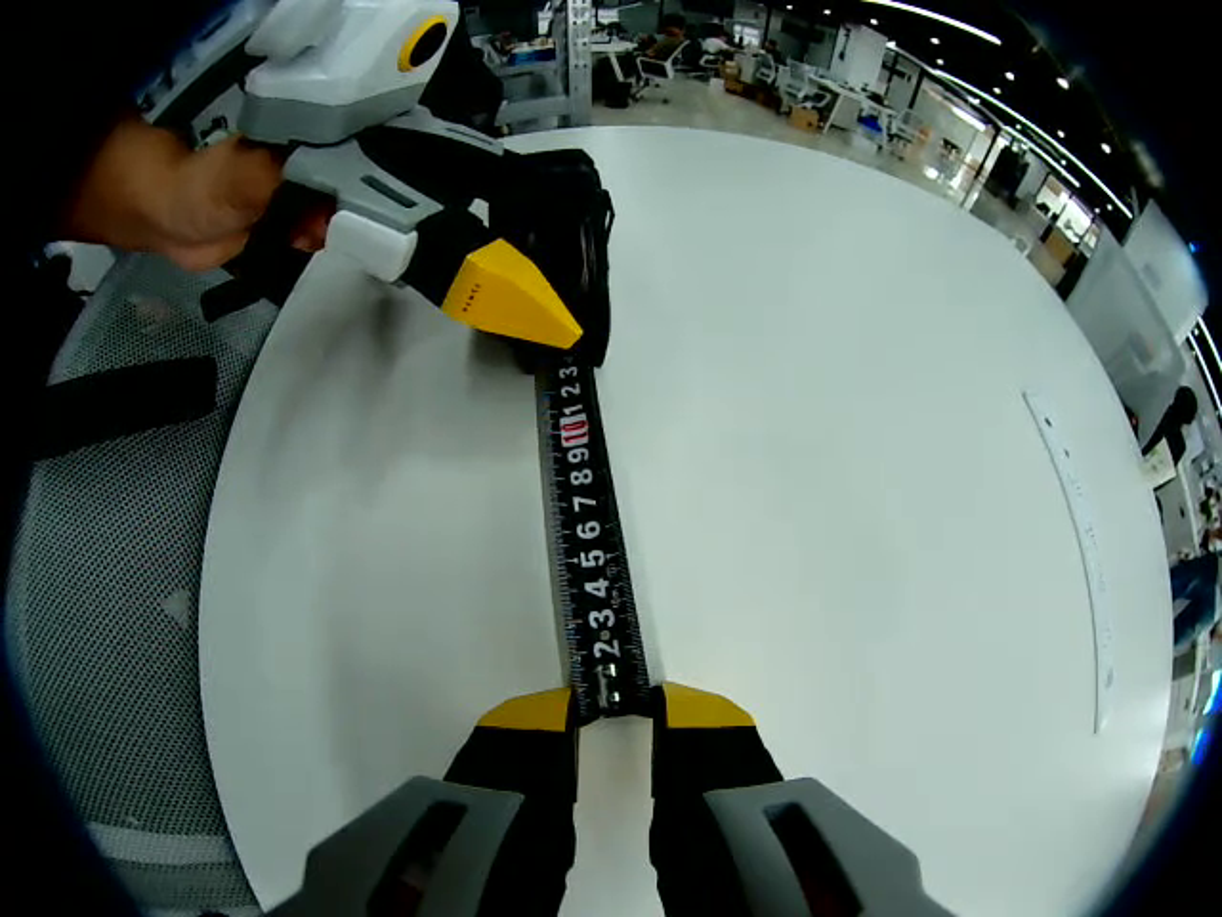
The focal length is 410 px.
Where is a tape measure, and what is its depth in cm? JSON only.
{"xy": [596, 606], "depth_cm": 11.5}
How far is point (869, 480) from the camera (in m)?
0.155
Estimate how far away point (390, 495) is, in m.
0.151
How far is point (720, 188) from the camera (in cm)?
25.0
